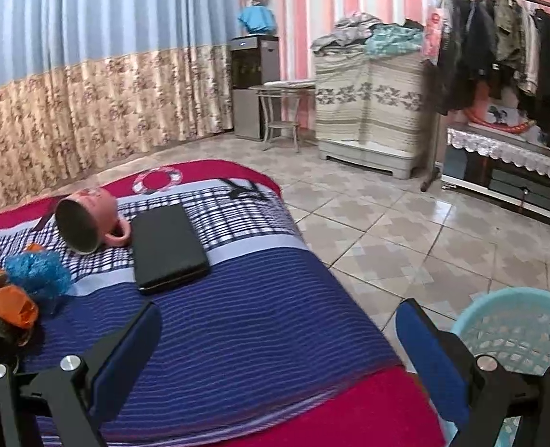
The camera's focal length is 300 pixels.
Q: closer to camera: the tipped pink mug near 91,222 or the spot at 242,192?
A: tipped pink mug near 91,222
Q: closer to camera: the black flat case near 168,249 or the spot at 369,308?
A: black flat case near 168,249
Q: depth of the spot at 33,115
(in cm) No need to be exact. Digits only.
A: 155
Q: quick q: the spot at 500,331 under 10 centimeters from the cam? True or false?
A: False.
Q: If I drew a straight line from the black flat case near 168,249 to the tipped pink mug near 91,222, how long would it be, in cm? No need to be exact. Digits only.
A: 11
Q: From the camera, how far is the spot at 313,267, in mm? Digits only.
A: 304
